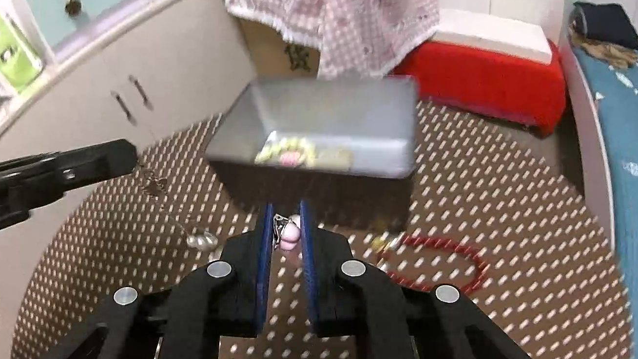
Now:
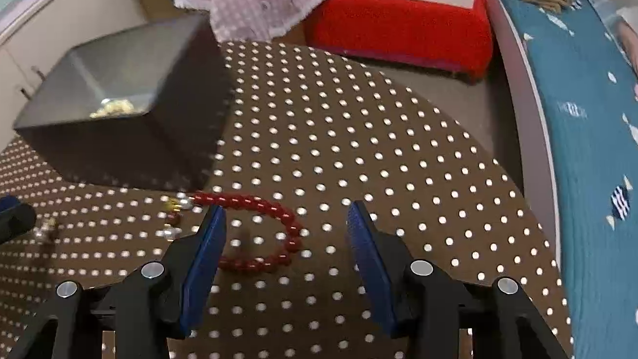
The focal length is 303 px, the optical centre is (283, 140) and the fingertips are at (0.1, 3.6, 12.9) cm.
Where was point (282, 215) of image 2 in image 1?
[471, 257]
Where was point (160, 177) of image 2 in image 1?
[362, 219]
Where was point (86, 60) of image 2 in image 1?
[268, 99]
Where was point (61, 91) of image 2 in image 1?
[240, 122]
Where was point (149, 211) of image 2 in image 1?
[354, 247]
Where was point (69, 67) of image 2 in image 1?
[249, 101]
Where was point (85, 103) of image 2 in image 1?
[257, 133]
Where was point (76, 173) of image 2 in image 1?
[256, 203]
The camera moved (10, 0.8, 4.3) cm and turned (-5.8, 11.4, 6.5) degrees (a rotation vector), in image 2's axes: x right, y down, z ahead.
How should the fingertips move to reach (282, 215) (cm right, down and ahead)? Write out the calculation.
Same point in image 1: (471, 257)
Lens distortion: too large to triangulate
Depth: about 15.3 cm
Right of the camera = (x - centre x) * depth / focal length = (282 - 283) * 15.3 / 303 = -0.1 cm
Down from the camera = (y - centre y) * depth / focal length = (215 - 140) * 15.3 / 303 = 3.8 cm
Offset = (right, down, depth) - fingertips = (-0.1, 3.8, 15.3) - (0.1, 3.6, 12.9) = (-0.2, 0.2, 2.4) cm
Between the fingers? no
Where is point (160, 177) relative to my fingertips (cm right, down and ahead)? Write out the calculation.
Same point in image 1: (362, 219)
Lens distortion: too large to triangulate
Depth: about 16.8 cm
Right of the camera: about -7.3 cm
Down from the camera: about 2.2 cm
Offset = (right, down, depth) - fingertips = (-7.3, 2.2, 16.8) - (0.1, 3.6, 12.9) = (-7.4, -1.4, 3.9) cm
Between the fingers? no
